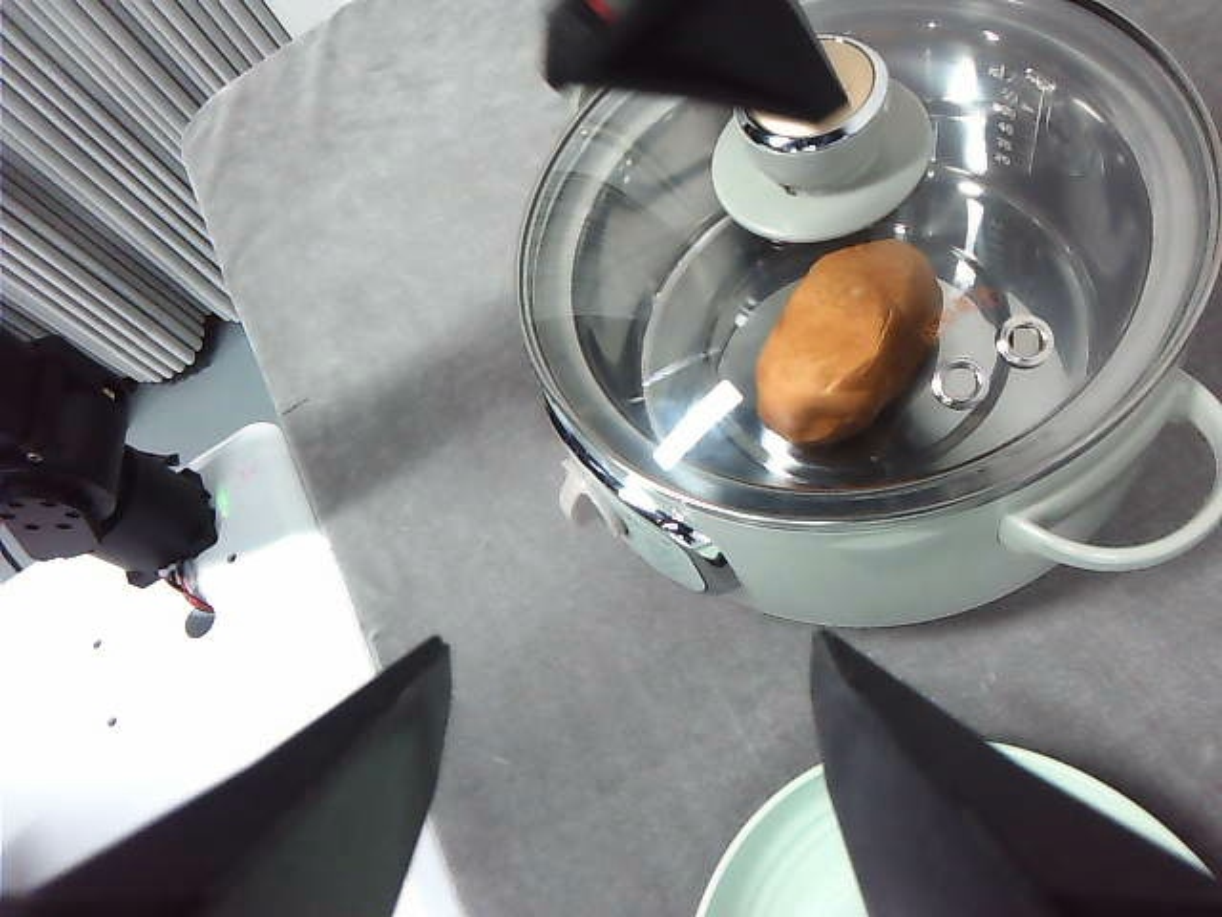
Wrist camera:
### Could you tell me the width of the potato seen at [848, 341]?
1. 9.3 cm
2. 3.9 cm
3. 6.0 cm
3. 6.0 cm

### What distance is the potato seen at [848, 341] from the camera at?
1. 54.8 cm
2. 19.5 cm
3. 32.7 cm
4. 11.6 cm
3. 32.7 cm

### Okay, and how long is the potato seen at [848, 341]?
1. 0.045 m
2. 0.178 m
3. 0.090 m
3. 0.090 m

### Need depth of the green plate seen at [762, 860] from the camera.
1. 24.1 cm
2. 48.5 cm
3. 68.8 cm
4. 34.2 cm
4. 34.2 cm

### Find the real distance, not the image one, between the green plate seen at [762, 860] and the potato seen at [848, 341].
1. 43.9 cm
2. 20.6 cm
2. 20.6 cm

